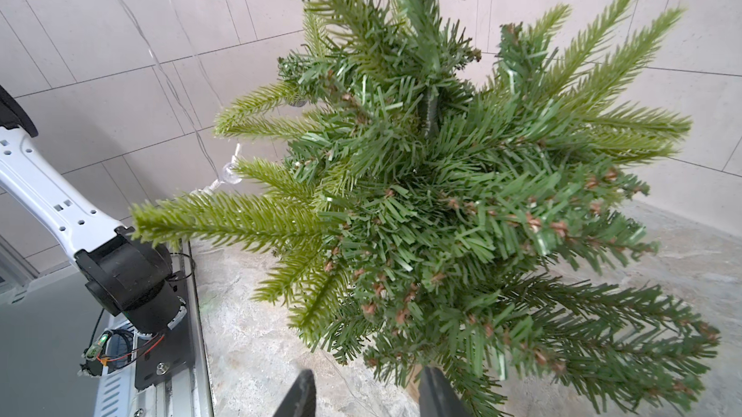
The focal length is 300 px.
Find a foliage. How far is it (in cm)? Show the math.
Position in the image: (517, 149)
Endpoints: (381, 378), (549, 10)
Size in the image = sqrt((549 - 381)**2 + (378 - 10)**2) = 405 px
True size ~ 21.5 cm
Distance from the camera = focal length * true size / size in the image = 300 * 21.5 / 405 = 15.9 cm
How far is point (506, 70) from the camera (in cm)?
16.5
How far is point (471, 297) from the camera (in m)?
0.131
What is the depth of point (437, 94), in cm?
15.8
